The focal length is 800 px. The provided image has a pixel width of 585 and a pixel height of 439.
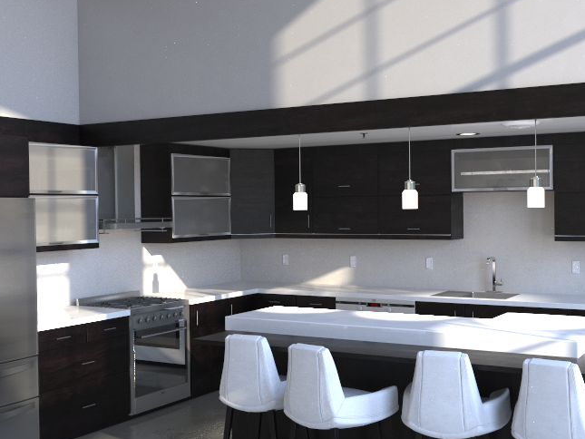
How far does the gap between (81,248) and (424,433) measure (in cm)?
341

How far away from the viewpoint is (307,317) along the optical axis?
5.24 meters

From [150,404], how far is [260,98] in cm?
267

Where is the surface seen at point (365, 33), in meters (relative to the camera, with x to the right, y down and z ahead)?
(0.50, -1.26, 5.43)

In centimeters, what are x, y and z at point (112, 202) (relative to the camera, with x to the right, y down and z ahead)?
(-152, -14, 684)

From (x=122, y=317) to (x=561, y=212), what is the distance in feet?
12.2

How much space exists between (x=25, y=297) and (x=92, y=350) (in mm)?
784

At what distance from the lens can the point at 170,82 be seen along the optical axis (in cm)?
632

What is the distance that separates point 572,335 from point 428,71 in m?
1.91

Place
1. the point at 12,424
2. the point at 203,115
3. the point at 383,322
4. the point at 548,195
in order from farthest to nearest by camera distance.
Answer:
the point at 548,195
the point at 203,115
the point at 12,424
the point at 383,322

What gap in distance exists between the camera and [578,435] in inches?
144

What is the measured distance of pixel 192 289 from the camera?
790 cm

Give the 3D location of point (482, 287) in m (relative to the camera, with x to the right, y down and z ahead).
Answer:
(1.77, 0.64, 7.42)

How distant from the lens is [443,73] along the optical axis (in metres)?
5.15

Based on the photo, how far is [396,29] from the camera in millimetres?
5310

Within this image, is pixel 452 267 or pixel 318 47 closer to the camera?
pixel 318 47

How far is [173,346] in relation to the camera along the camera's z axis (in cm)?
686

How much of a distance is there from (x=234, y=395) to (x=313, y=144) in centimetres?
359

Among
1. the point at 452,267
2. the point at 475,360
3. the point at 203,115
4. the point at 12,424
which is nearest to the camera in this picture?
the point at 475,360

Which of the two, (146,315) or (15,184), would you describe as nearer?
(15,184)

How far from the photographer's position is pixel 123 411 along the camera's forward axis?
20.8ft

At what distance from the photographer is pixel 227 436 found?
4.75 m
